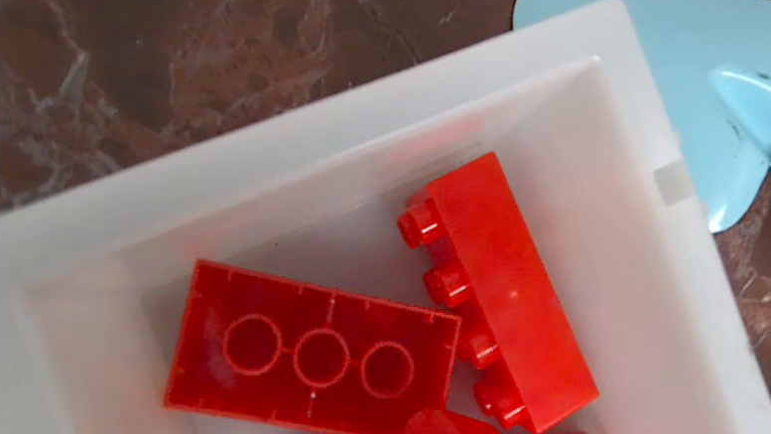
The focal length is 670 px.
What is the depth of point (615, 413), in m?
0.177
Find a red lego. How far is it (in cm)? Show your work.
Location: (461, 219)
Edge pixels: (441, 178), (554, 426)
Span in the image = sqrt((554 - 441)^2 + (426 - 178)^2) = 273 px
Real span ≈ 6.2 cm
Distance = focal length * real span / span in the image = 670 * 6.2 / 273 = 15.2 cm
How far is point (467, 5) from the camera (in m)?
0.200
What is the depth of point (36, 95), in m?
0.168
